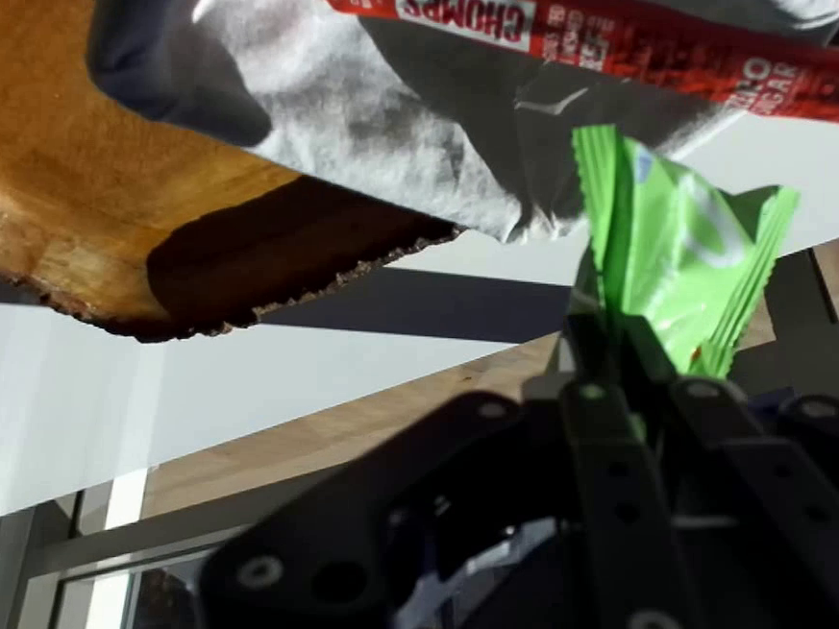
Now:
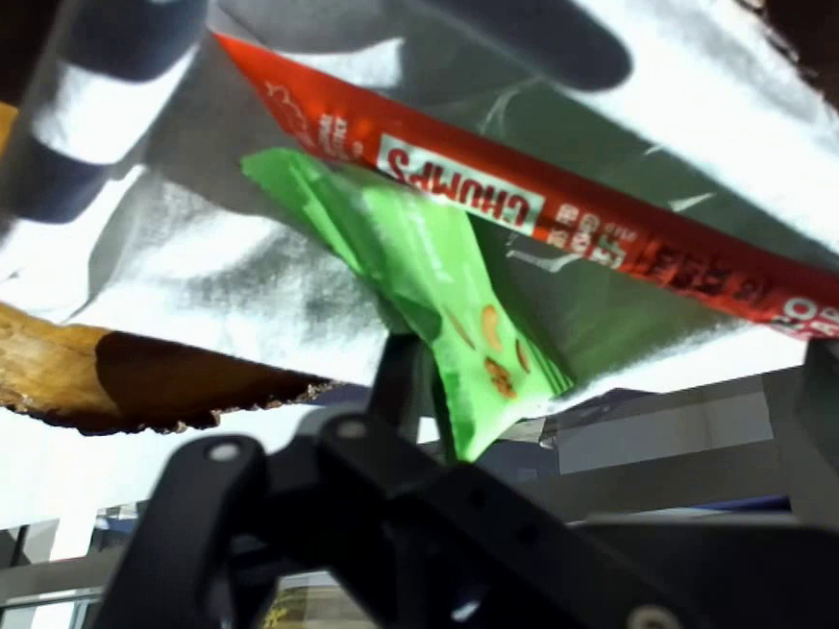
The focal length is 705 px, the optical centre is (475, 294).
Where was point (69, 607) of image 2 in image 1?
[125, 577]
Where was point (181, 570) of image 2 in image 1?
on the gripper
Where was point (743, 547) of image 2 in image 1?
on the gripper
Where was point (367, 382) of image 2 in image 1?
[385, 197]
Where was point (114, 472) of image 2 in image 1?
[162, 421]
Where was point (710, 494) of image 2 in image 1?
hidden
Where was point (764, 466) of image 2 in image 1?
[768, 364]
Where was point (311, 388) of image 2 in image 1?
[339, 275]
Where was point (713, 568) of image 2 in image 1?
on the gripper
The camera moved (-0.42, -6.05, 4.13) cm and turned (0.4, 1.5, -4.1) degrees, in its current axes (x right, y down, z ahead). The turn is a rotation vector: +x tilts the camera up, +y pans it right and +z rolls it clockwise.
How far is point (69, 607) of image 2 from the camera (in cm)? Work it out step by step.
Same point in image 1: (125, 577)
Lens distortion: small
Corrected for the turn = (125, 577) rotated by (-0.4, -1.5, 4.1) degrees = (81, 560)
Disparity in y = 560 − 607 = -47 px
Pixels from centre = 560 − 294 = 266 px
Depth = (focal length × move down − pixels from centre × move ahead) / disparity = (705 × (-6.05) − 266 × 4.13) / (-47) = (-4265.25 − 1098.58) / (-47) = -5363.83 / (-47) = 114.1 cm
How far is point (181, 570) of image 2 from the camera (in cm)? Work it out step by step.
Same point in image 1: it moves with the camera, so can't triangulate
Depth by eye ≈ 8.5 cm
